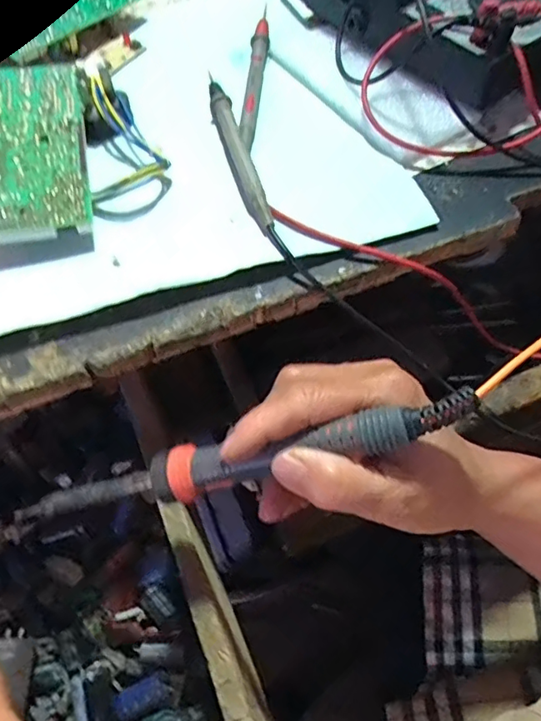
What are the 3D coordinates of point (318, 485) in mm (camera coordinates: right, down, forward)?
(20, 53, 235)

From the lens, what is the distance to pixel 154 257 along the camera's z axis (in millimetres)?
293

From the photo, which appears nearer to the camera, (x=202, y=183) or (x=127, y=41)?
(x=202, y=183)

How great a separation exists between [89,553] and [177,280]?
0.642 feet

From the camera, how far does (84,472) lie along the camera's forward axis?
38.4 centimetres

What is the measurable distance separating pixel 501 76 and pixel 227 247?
183 millimetres

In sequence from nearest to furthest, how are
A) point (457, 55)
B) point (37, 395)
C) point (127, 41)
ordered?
1. point (37, 395)
2. point (457, 55)
3. point (127, 41)

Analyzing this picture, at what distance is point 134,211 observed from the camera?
0.312 meters

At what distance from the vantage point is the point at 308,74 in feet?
1.178

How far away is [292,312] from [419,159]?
121 mm

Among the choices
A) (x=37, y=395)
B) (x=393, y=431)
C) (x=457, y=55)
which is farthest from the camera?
(x=457, y=55)

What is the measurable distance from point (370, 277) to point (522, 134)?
0.134 metres

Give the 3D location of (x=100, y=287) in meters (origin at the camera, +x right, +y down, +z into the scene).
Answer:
(-0.086, -0.037, 0.282)

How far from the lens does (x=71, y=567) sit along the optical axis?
359 mm

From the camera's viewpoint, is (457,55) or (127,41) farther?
(127,41)

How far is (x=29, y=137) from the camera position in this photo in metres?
0.317

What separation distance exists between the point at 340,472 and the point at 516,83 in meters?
0.241

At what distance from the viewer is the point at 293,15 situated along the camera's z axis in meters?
0.386

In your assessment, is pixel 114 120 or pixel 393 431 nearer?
pixel 393 431

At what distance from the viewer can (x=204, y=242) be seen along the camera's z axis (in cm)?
29.7

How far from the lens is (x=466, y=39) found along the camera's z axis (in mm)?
307

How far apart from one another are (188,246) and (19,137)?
0.396 ft

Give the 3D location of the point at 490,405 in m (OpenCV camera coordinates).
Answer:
(0.132, 0.027, 0.331)
